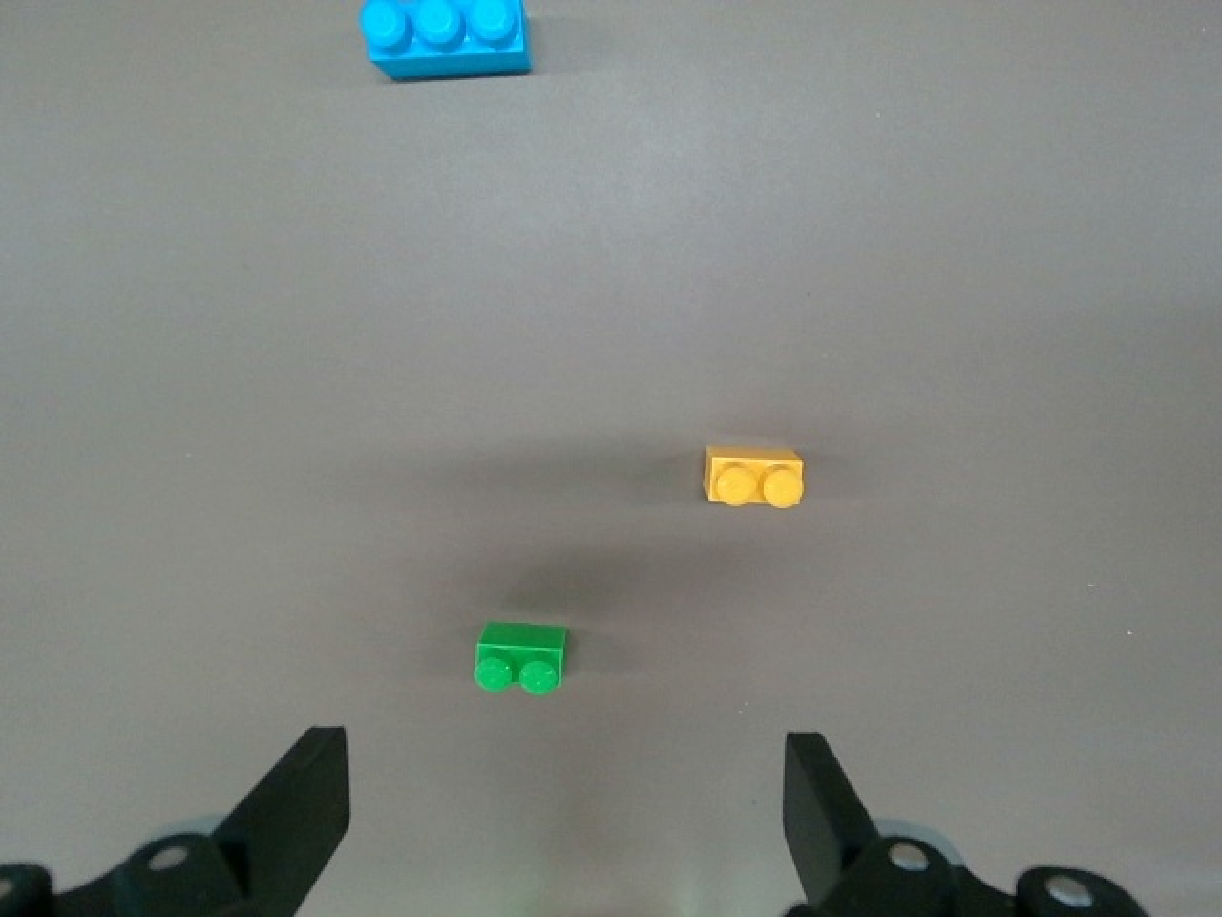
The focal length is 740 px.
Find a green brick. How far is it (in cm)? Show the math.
Pixel: (516, 654)
Edges: (475, 654), (561, 661)
Apparent size = √((561 - 475)² + (661 - 654)²) = 86 px
Real size ≈ 6.2 cm
Distance = focal length × real size / apparent size = 740 × 6.2 / 86 = 53.3 cm
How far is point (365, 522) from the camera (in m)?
0.545
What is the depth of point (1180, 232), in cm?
49.8
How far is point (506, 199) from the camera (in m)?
0.492
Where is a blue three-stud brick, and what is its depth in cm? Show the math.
Pixel: (422, 39)
Edges: (365, 40), (527, 40)
Apparent size = 527 - 365 = 162 px
Real size ≈ 9.4 cm
Distance = focal length × real size / apparent size = 740 × 9.4 / 162 = 42.9 cm
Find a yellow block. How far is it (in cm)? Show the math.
Pixel: (739, 476)
Edges: (705, 474), (800, 479)
Apparent size = √((800 - 705)² + (479 - 474)²) = 95 px
Real size ≈ 6.3 cm
Distance = focal length × real size / apparent size = 740 × 6.3 / 95 = 49.1 cm
